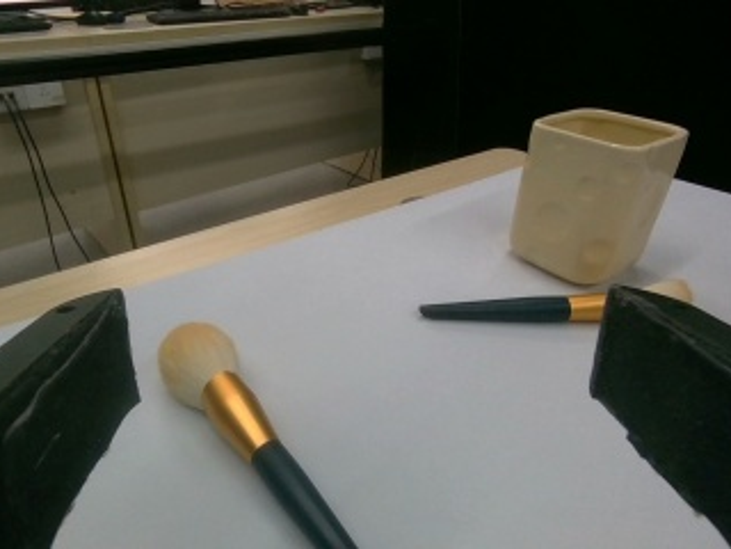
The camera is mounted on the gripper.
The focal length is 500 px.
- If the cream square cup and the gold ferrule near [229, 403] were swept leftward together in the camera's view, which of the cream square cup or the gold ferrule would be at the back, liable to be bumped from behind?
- the cream square cup
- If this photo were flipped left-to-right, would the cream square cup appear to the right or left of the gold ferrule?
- left
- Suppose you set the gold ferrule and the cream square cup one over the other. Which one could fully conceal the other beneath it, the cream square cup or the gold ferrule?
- the cream square cup
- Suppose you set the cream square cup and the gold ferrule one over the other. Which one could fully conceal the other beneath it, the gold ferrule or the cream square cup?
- the cream square cup
